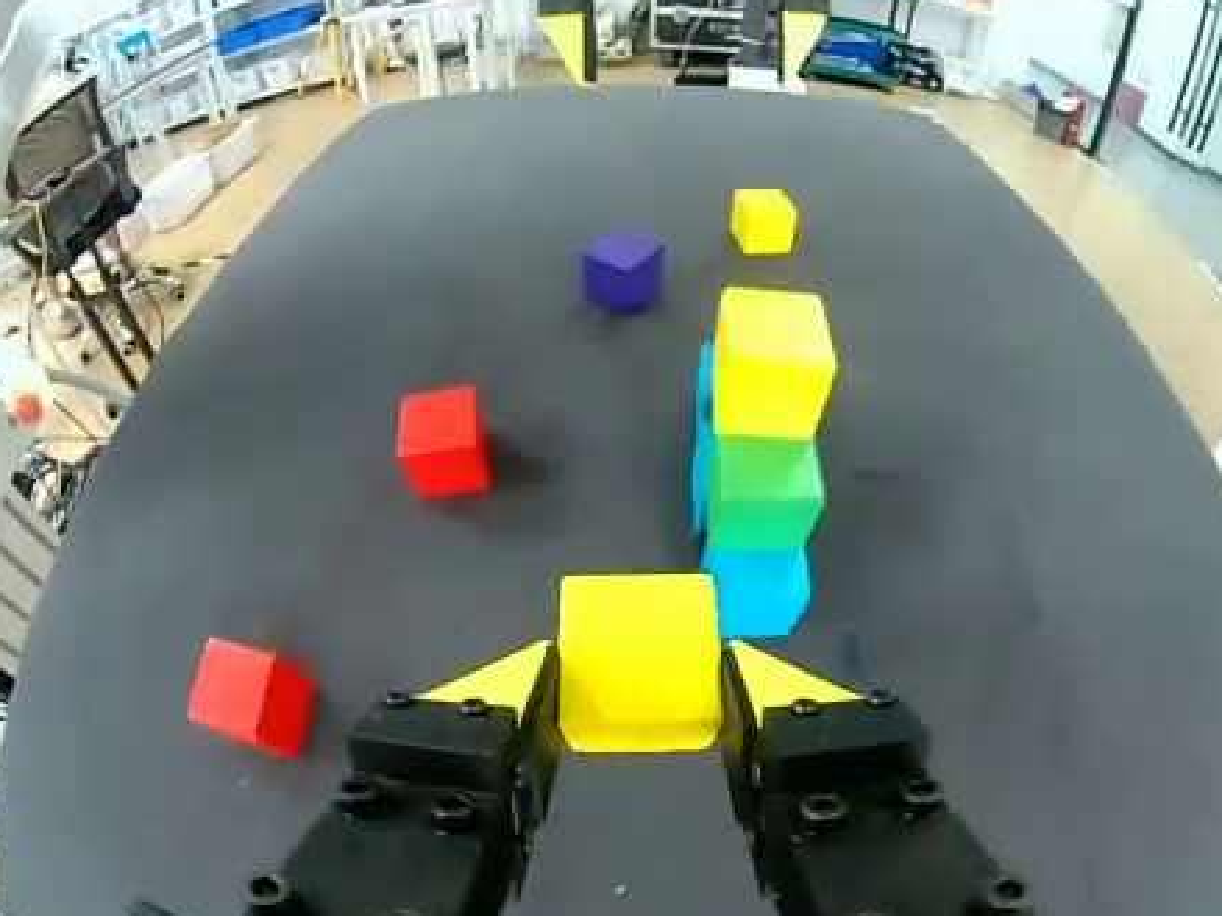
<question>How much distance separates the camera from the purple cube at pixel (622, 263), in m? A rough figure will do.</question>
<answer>About 0.28 m.</answer>
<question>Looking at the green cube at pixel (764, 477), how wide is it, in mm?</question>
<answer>About 31 mm.</answer>
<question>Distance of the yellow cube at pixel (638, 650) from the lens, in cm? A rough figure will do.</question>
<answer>About 10 cm.</answer>
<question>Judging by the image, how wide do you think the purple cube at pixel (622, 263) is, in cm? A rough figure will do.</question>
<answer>About 4 cm.</answer>
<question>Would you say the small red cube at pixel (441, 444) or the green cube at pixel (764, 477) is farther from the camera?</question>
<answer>The small red cube.</answer>
